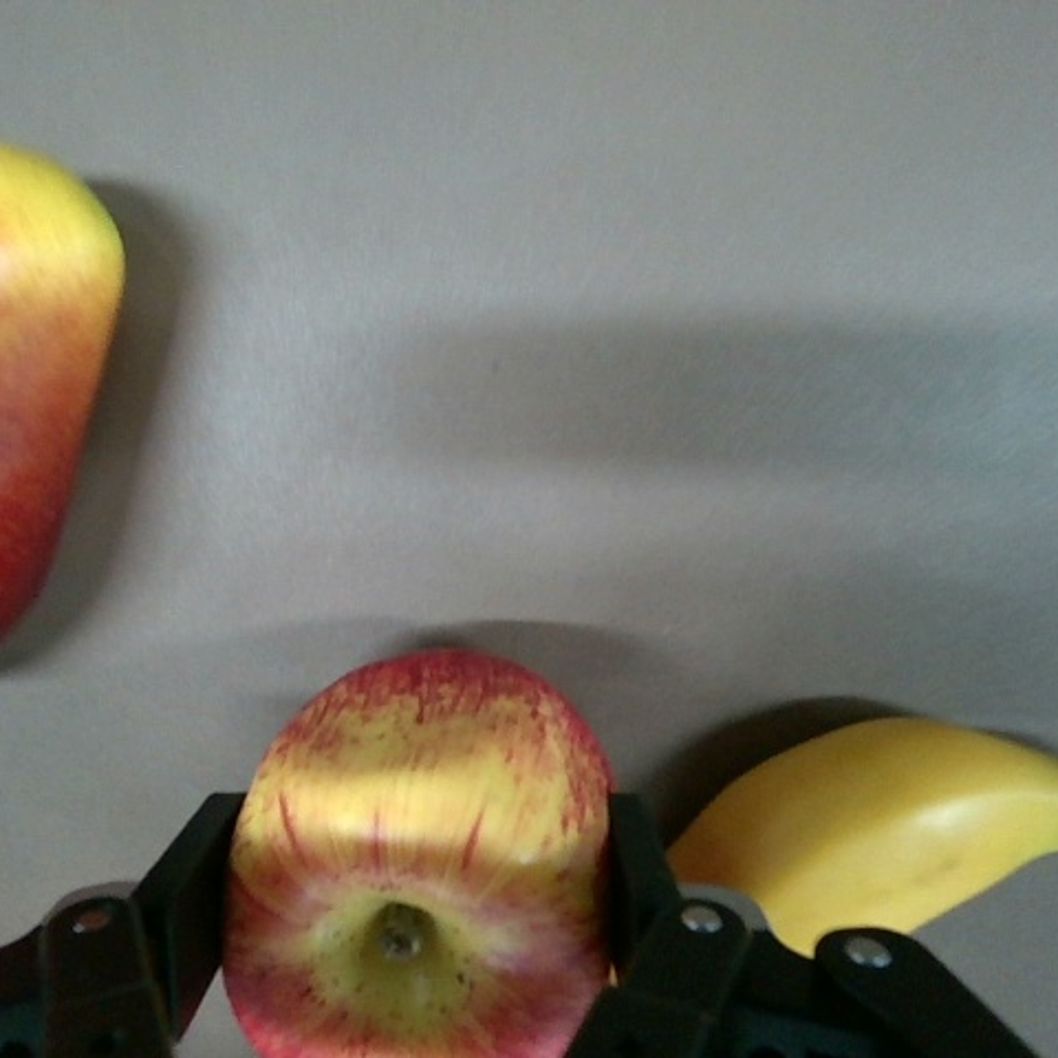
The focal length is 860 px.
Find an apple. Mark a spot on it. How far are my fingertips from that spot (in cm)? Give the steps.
Where the fingertips would meet: pixel (422, 861), depth ≈ 16.4 cm
Apple: pixel (419, 851), depth ≈ 13.2 cm
Ahead = object depth − fingertip depth = 13.2 − 16.4 = -3.2 cm
Right of the fingertips ≈ 0.2 cm
Down from the fingertips ≈ -1.4 cm
Distance = √(ahead² + right² + down²) = √((-3.2)² + 0.2² + (-1.4)²) = 3.5 cm
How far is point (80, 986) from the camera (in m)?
0.095
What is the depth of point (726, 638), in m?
0.188
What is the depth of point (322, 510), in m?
0.190
